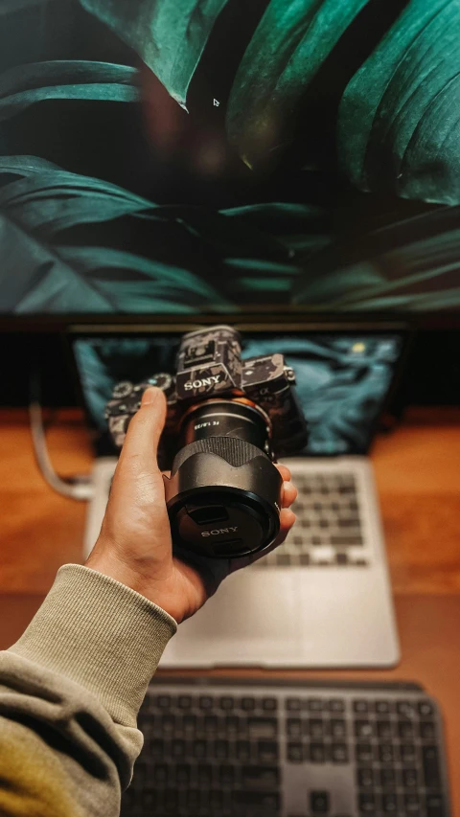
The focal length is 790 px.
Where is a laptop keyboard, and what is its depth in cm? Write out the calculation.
Pixel: (324, 525)
Edges: (307, 566), (345, 472)
Span in the image = √((345 − 307)² + (566 − 472)²) = 101 px
Actual span ≈ 9.2 cm
Depth = focal length × actual span / span in the image = 790 × 9.2 / 101 = 72.0 cm
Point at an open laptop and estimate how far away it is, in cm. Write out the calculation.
Pixel: (330, 505)
Edges: (238, 327), (335, 666)
Span in the image = √((335 − 238)² + (666 − 327)²) = 353 px
Actual span ≈ 31.2 cm
Depth = focal length × actual span / span in the image = 790 × 31.2 / 353 = 69.8 cm
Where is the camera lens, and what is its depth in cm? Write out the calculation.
Pixel: (224, 482)
Edges: (224, 399), (224, 556)
Span in the image = 556 − 399 = 157 px
Actual span ≈ 10.3 cm
Depth = focal length × actual span / span in the image = 790 × 10.3 / 157 = 51.8 cm
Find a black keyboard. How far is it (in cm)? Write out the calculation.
Pixel: (288, 751)
Edges: (145, 751), (444, 754)
Span in the image = √((444 − 145)² + (754 − 751)²) = 299 px
Actual span ≈ 23.2 cm
Depth = focal length × actual span / span in the image = 790 × 23.2 / 299 = 61.3 cm
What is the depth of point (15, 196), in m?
0.592
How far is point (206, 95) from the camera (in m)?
0.536
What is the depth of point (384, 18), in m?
0.515
